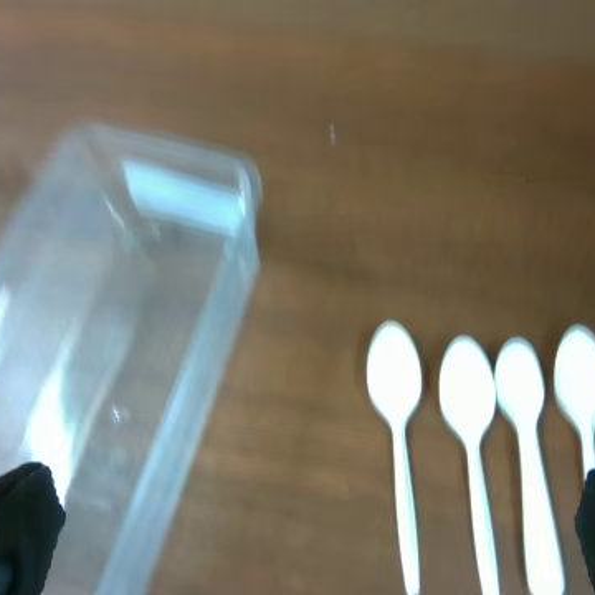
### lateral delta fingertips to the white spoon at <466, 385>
9.9cm right.

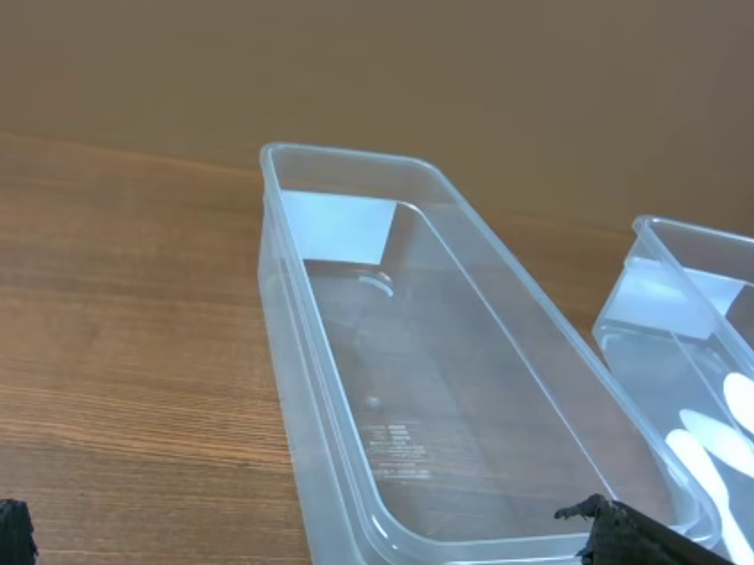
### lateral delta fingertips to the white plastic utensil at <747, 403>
30.1cm right.

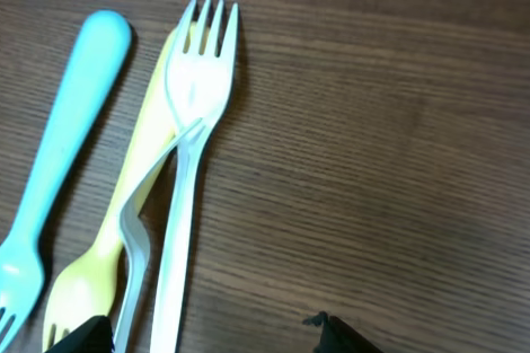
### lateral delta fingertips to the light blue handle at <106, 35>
4.6cm left.

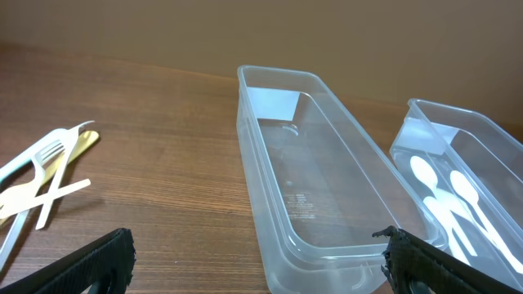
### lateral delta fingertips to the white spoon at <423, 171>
26.2cm right.

